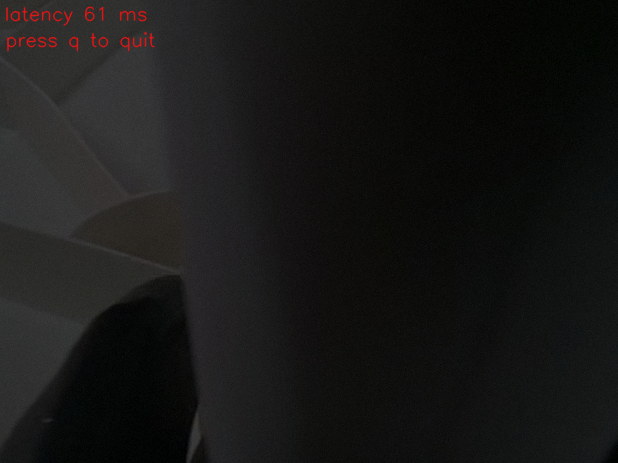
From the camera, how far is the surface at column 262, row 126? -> 63 millimeters
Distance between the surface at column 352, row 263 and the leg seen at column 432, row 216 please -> 9 millimeters
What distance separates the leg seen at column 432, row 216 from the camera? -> 59 millimeters
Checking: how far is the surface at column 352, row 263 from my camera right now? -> 61 millimeters
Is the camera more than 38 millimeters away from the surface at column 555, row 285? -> yes
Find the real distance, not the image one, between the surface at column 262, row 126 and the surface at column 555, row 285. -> 34 millimeters
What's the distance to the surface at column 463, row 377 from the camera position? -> 66 millimeters
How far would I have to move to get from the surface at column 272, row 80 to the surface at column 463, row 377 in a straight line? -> 37 millimeters
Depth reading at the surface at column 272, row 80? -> 63 millimeters
